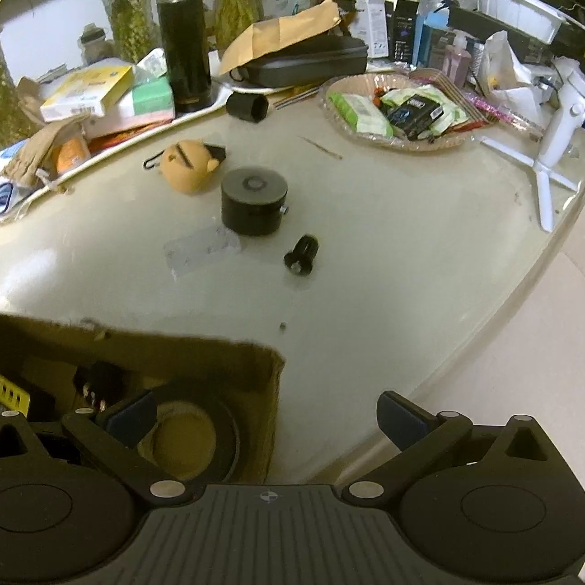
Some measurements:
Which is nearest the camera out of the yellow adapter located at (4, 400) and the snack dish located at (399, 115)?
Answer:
The yellow adapter, it seems.
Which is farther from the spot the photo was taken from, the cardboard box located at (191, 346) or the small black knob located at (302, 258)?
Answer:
The small black knob is more distant.
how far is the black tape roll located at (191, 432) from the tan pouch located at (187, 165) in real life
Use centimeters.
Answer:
25.0 centimetres or so.
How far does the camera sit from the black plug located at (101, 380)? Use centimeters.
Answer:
Its depth is about 21.5 centimetres.
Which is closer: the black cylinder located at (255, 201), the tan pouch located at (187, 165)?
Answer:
I'd say the black cylinder.
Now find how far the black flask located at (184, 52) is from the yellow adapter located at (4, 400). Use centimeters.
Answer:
That's roughly 47.0 centimetres.
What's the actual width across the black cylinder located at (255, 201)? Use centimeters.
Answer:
5.5 centimetres or so.
